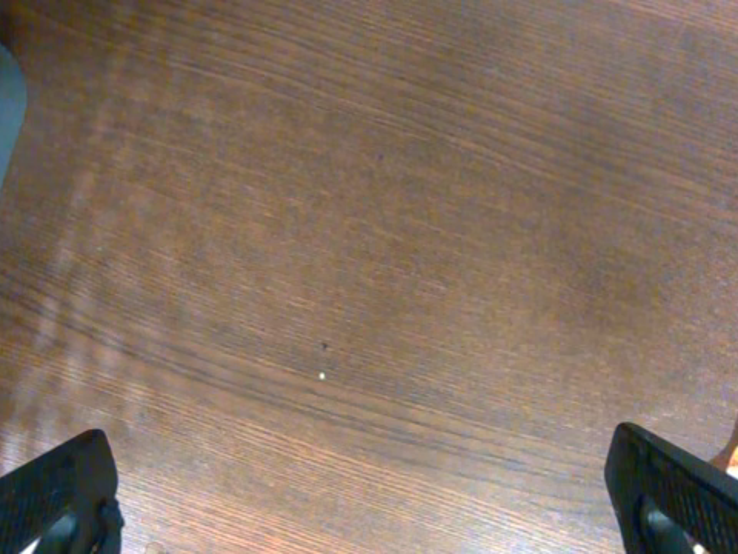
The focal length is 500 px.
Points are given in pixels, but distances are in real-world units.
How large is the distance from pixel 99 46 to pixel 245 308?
0.172m

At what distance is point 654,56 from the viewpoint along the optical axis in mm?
277

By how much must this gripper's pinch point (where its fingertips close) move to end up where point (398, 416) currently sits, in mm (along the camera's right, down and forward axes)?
(18, 42, 176)

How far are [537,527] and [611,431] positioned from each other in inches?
2.56

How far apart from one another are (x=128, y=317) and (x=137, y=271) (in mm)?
26

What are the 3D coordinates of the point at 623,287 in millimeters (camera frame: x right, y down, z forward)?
(139, 5, 272)

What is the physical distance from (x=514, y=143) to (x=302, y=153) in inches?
4.62

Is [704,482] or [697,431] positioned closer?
[704,482]

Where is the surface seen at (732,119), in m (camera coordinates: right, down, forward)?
(0.201, -0.087, 0.275)

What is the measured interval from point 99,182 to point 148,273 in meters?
0.059

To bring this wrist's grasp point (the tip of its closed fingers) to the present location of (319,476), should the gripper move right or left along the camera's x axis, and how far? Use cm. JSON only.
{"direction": "left", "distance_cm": 2.6}

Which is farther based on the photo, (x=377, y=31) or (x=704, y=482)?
(x=377, y=31)

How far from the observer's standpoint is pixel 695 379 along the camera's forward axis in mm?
270

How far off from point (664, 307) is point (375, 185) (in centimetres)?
17.1

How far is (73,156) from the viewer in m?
0.279

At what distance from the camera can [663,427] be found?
0.883 ft

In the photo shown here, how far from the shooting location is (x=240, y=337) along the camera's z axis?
274 millimetres

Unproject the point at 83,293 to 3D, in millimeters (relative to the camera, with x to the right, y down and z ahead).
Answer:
(-159, 9, 276)

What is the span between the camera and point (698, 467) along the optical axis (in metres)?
0.078

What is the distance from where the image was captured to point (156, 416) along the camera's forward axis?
0.273 m

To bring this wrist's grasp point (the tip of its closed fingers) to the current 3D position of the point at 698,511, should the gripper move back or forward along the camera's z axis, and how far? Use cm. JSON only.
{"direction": "back", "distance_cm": 2.4}

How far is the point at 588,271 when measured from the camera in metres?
0.273

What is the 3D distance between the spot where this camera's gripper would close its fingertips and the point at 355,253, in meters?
0.186

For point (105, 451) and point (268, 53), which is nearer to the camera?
point (105, 451)

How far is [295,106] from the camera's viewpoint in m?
0.278
